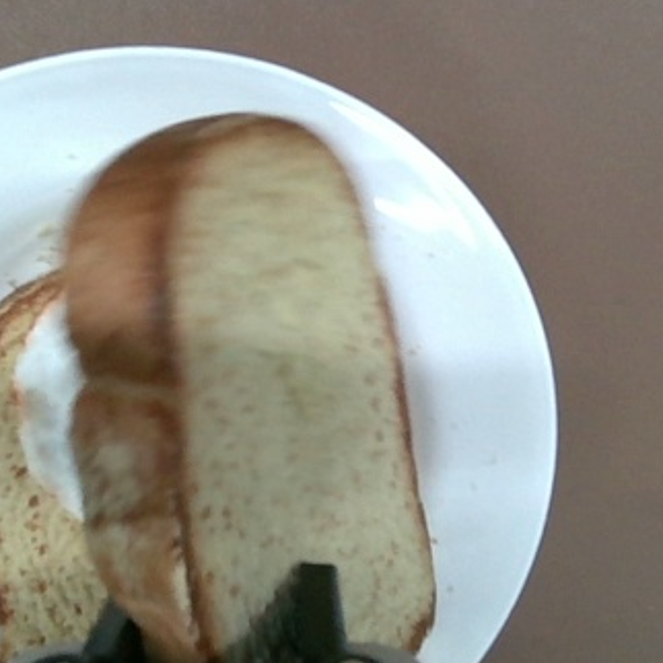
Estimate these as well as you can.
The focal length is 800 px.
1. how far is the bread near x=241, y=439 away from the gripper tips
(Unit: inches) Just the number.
1.8
